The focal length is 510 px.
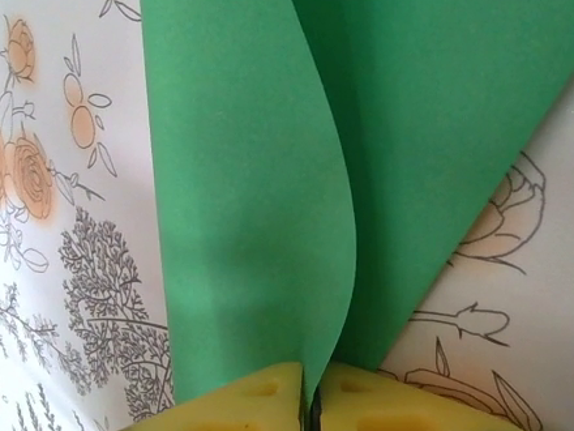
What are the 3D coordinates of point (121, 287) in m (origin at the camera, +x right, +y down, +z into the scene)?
(-0.044, 0.019, 0.140)

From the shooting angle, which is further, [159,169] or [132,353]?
[132,353]

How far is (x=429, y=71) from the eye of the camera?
0.211ft

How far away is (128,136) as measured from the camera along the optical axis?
0.121m

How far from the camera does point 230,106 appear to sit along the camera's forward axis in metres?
0.084

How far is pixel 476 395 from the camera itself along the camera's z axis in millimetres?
74

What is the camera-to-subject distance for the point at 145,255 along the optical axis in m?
0.128

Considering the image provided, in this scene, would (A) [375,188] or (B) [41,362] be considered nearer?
(A) [375,188]

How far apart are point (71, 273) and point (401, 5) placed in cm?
13.4

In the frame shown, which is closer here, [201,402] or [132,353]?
[201,402]

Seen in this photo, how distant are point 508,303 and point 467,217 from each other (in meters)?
0.013

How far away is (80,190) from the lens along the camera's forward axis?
144mm

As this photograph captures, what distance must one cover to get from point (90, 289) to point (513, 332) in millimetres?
123

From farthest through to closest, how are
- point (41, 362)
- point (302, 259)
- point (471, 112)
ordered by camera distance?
point (41, 362)
point (302, 259)
point (471, 112)

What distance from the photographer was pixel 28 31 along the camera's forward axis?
5.73 inches

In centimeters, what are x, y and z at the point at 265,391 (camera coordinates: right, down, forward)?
(-0.3, 2.7, 8.0)

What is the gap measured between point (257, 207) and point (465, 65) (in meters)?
0.041

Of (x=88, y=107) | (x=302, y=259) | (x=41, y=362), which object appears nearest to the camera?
(x=302, y=259)

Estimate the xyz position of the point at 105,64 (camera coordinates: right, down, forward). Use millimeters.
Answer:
(-44, -36, 121)

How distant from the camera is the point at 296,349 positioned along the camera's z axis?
9.2 centimetres

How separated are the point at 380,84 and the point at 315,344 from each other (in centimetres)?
4.6

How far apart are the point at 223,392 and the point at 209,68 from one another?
0.051 meters

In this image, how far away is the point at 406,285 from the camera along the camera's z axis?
7.6cm
